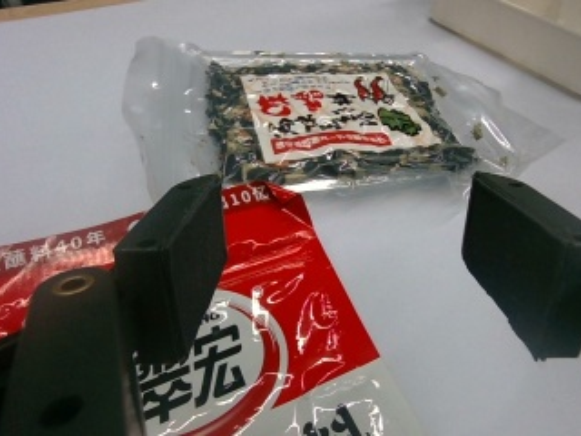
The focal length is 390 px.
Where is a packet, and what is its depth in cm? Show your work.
Pixel: (311, 122)
Edges: (126, 119), (501, 104)
Apparent span = sqrt((501 - 126)^2 + (119 - 104)^2) = 375 px
Real span ≈ 26.9 cm
Distance from the camera = focal length * real span / apparent span = 390 * 26.9 / 375 = 28.0 cm
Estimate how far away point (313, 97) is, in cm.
28.3
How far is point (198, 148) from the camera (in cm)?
23.3
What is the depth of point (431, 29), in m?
0.438
